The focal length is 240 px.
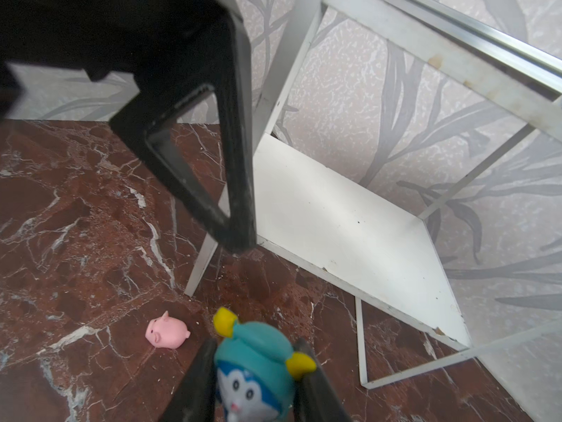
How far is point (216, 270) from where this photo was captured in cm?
36.7

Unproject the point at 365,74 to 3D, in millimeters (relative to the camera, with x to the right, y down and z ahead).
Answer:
(198, -307, 606)

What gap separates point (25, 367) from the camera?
20.1 centimetres

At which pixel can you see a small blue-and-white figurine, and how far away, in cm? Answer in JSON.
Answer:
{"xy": [254, 369], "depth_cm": 7.2}

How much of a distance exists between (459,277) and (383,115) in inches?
14.68

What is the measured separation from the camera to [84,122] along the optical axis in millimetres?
434

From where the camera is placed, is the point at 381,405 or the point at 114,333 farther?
the point at 381,405

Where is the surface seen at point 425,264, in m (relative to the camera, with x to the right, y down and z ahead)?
(0.184, 0.066, 0.333)

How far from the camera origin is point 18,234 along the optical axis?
0.264 m

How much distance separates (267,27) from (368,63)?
27.5 cm

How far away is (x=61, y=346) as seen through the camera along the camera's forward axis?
0.735 ft

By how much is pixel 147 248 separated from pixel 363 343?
14.86 inches

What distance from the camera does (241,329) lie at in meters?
0.078

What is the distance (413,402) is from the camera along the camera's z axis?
0.388 m

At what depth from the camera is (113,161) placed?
1.338 ft

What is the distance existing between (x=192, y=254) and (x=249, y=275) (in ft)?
0.323

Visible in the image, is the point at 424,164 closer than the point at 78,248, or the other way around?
the point at 78,248

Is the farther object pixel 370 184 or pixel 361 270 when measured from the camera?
pixel 370 184
